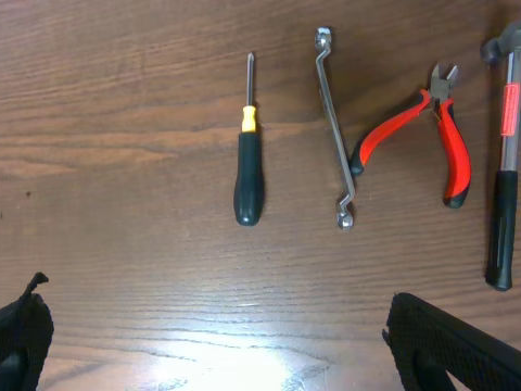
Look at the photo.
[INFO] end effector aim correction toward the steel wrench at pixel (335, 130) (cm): right: 9 and up: 0
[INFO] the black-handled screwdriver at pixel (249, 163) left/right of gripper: right
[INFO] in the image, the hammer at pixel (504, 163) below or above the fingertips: above
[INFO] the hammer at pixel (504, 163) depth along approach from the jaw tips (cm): 15
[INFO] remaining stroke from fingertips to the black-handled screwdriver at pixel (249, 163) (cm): 20
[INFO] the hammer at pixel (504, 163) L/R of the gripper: right
